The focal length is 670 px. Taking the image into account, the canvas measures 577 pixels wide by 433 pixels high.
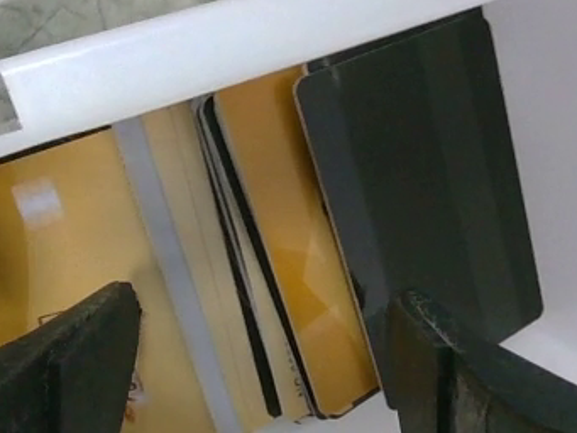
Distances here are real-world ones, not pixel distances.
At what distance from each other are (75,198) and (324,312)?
2.54 inches

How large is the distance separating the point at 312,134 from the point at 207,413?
76 mm

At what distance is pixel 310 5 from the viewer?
87 mm

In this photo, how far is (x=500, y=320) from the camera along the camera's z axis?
0.596ft

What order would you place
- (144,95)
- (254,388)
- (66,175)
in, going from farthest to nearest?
(254,388) → (66,175) → (144,95)

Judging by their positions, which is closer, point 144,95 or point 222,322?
point 144,95

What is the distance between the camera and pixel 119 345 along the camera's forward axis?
5.25 inches

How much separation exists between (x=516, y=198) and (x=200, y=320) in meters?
0.089

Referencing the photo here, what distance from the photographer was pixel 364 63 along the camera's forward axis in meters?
0.153

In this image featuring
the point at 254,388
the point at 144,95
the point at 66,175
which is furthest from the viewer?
the point at 254,388

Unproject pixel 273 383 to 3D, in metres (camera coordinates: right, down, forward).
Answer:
(-0.004, 0.042, 0.169)

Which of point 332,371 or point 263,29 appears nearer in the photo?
point 263,29

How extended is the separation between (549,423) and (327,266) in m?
0.098

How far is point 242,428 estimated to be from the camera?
172 millimetres

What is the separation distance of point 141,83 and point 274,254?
0.081 meters

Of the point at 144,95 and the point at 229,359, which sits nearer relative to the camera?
the point at 144,95

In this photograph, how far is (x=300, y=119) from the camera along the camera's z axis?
0.153 m

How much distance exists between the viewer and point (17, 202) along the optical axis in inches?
5.73

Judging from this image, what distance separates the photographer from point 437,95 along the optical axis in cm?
16.1

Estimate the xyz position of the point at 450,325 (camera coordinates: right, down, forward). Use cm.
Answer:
(2.7, 1.8, 11.2)

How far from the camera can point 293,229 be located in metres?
0.158

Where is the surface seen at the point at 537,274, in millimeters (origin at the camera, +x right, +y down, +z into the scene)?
(69, 16, 184)

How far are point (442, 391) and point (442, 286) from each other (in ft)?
0.263
